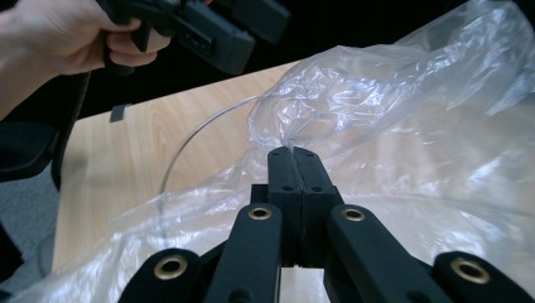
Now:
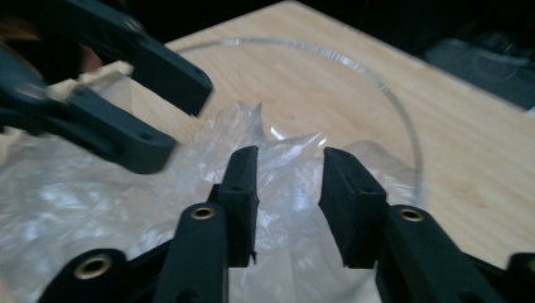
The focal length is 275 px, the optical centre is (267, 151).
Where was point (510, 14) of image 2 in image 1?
out of view
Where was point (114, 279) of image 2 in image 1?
on the gripper
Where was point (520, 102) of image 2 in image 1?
out of view
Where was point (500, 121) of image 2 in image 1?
out of view
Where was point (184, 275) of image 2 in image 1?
on the gripper
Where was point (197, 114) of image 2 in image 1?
moved
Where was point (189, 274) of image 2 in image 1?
on the gripper
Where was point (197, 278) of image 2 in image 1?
on the gripper
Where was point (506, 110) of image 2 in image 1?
out of view
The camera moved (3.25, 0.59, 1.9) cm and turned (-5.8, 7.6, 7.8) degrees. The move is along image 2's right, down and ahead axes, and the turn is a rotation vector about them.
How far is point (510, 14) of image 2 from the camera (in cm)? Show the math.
In image 1: out of view, so can't triangulate
Depth ≈ 154.0 cm
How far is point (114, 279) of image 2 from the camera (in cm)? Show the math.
In image 1: it moves with the camera, so can't triangulate
Depth ≈ 5.3 cm
